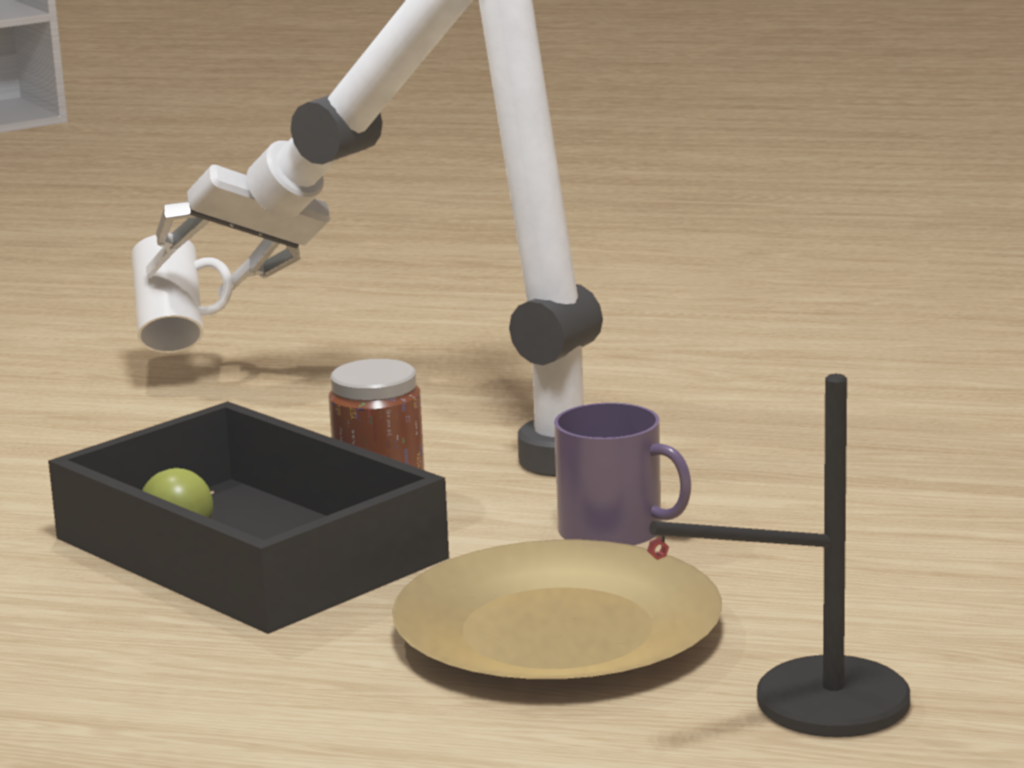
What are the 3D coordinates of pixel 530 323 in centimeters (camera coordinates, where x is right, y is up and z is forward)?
(1.7, 5.5, 215.2)

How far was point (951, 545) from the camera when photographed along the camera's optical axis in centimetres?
200.5

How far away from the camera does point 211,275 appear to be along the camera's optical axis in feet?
9.383

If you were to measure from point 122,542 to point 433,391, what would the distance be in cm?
50.2

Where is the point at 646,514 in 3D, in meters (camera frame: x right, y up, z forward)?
(0.116, -0.113, 2.029)

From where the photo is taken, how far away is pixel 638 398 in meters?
2.385

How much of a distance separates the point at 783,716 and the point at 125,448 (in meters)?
0.706

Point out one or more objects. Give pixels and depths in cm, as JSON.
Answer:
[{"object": "plate", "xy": [556, 609], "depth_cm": 190.3}]

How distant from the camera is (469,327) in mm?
2627

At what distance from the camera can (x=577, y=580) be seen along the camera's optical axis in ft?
6.395

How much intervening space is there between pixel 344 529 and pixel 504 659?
0.192 m

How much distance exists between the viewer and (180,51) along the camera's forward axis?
421.0 centimetres

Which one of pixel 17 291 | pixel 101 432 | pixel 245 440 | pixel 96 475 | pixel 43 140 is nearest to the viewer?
pixel 96 475

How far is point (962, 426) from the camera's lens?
89.55 inches

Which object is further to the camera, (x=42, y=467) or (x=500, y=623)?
(x=42, y=467)

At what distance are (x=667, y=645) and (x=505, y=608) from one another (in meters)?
0.160

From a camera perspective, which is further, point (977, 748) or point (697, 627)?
point (697, 627)

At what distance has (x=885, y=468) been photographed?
217.8 centimetres
